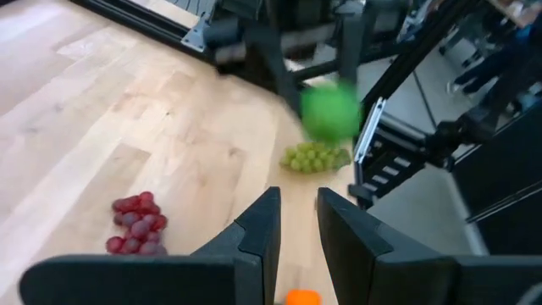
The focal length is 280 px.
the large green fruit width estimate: 4.5 cm
